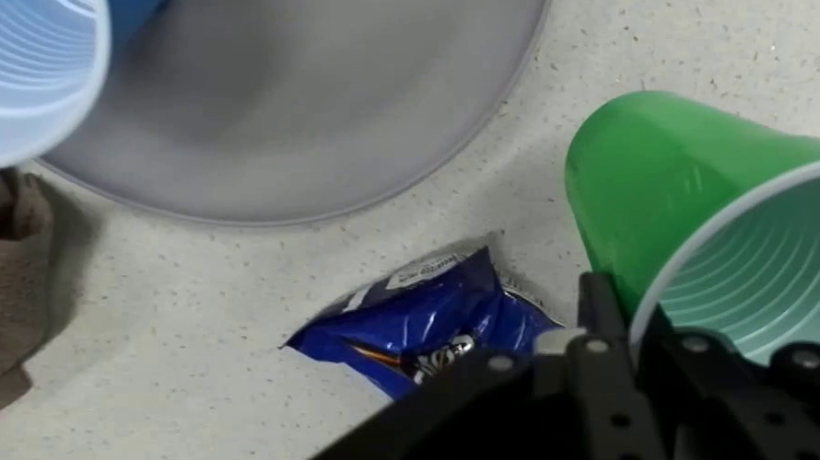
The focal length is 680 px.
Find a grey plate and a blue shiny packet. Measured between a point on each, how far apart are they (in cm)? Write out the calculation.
Grey plate: at (308, 105), depth ≈ 30.1 cm
Blue shiny packet: at (438, 327), depth ≈ 31.9 cm
Difference in the image plane ≈ 11.6 cm
Depth difference = 31.9 − 30.1 = 1.8 cm
Total distance = √(difference in the image plane² + depth difference²) = √(11.6² + 1.8²) = 11.7 cm
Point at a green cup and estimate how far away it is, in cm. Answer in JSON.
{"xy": [676, 171], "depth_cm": 15.8}
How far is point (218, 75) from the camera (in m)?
0.290
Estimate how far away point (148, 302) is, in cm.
34.6
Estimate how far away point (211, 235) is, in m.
0.332
